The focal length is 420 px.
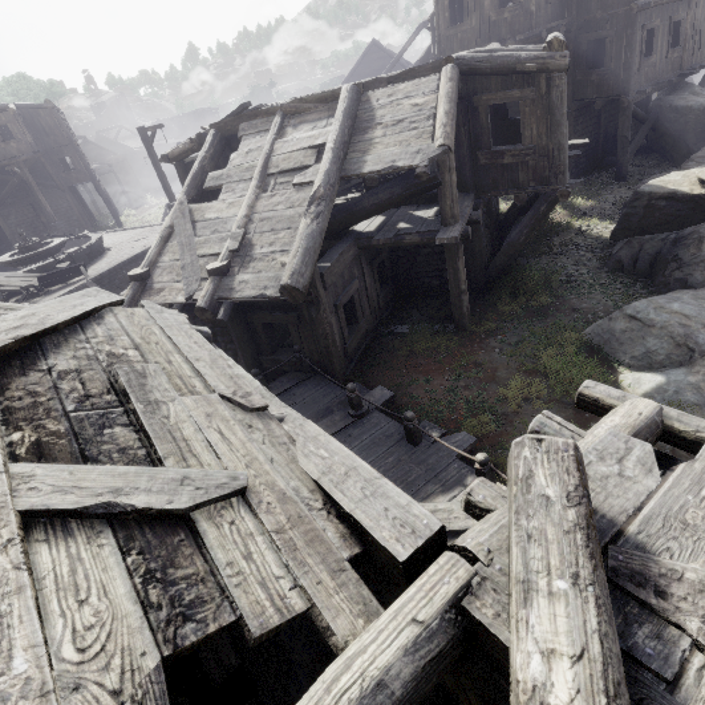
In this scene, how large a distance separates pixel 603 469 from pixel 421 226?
320 inches

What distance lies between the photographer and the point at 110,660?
1.83m

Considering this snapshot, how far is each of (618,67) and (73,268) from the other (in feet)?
76.1

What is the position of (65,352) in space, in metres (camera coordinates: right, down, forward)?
(-2.58, 0.00, 3.84)

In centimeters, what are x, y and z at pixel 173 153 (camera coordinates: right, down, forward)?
(-581, -646, 1393)

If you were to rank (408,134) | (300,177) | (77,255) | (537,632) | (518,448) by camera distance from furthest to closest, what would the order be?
(77,255), (300,177), (408,134), (518,448), (537,632)

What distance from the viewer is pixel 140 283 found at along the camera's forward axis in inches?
410

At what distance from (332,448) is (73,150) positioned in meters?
39.4

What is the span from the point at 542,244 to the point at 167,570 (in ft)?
47.7

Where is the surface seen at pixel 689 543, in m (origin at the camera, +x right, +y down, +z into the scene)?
(1.93, 1.09, 2.40)

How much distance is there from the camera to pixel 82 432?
119 inches

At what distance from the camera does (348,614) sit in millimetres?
2425

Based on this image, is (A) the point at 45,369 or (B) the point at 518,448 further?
(A) the point at 45,369

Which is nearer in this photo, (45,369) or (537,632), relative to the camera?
(537,632)

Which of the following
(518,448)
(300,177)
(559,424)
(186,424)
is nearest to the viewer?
(518,448)

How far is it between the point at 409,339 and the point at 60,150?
115ft

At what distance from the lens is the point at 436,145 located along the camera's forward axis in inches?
348

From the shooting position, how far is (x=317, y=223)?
8784mm

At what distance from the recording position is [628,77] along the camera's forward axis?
53.0 feet

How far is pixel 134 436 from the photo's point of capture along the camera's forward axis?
10.4 feet

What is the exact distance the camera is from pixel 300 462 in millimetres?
3505

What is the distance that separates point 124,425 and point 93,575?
1308 mm

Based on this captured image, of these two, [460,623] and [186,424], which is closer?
[460,623]
